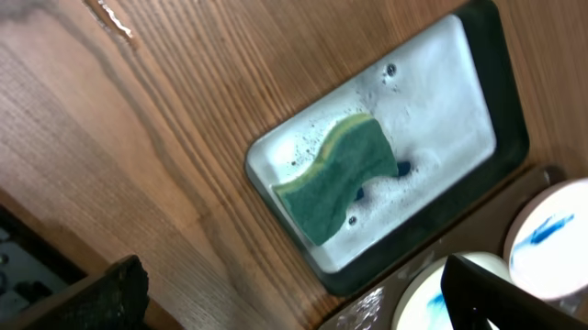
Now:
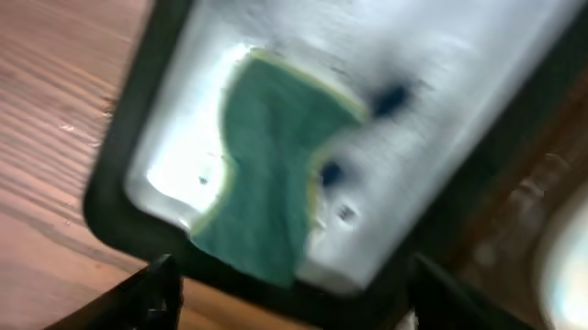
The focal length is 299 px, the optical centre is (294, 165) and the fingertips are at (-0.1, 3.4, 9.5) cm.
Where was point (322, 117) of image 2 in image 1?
[385, 163]
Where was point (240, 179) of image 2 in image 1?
[327, 173]
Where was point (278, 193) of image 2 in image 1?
[344, 192]
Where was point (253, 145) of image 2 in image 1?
[351, 159]
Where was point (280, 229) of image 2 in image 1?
[335, 212]
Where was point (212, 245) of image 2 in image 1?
[293, 204]
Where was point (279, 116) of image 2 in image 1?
[370, 152]
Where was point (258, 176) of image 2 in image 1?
[344, 177]
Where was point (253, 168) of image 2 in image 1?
[344, 171]
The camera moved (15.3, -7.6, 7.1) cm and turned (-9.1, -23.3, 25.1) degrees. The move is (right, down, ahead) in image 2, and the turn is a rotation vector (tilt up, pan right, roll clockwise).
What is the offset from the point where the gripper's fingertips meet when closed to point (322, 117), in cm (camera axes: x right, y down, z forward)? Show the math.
In image 1: (385, 163)
Lens distortion: small
With the camera's turn undone = (385, 163) rotated by (9.1, 23.3, -25.1) degrees = (522, 28)
Disparity in x = 522 - 322 = 200 px
Pixels from centre = 522 - 294 = 228 px
Depth = (focal length · move right - pixels from centre · move ahead) / disparity = (299 · 15.3 - 228 · 7.1) / 200 = (4574.7 - 1618.8) / 200 = 2955.9 / 200 = 14.8 cm
Right of the camera = (x - centre x) · depth / focal length = (322 - 294) · 14.8 / 299 = 1.4 cm
Down from the camera = (y - centre y) · depth / focal length = (117 - 165) · 14.8 / 299 = -2.4 cm
Offset = (right, down, depth) - fingertips = (1.4, -2.4, 14.8) - (-0.1, 3.4, 9.5) = (1.5, -5.8, 5.3) cm
Between the fingers? no
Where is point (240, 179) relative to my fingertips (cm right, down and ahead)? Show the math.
In image 1: (327, 173)
Lens distortion: small
With the camera's turn undone = (327, 173) rotated by (9.1, 23.3, -25.1) degrees = (450, 77)
Disparity in x = 450 - 240 = 210 px
Pixels from centre = 450 - 294 = 156 px
Depth = (focal length · move right - pixels from centre · move ahead) / disparity = (299 · 15.3 - 156 · 7.1) / 210 = (4574.7 - 1107.6) / 210 = 3467.1 / 210 = 16.5 cm
Right of the camera = (x - centre x) · depth / focal length = (240 - 294) · 16.5 / 299 = -3.0 cm
Down from the camera = (y - centre y) · depth / focal length = (179 - 165) · 16.5 / 299 = 0.8 cm
Offset = (right, down, depth) - fingertips = (-3.0, 0.8, 16.5) - (-0.1, 3.4, 9.5) = (-2.9, -2.6, 7.0) cm
Between the fingers? no
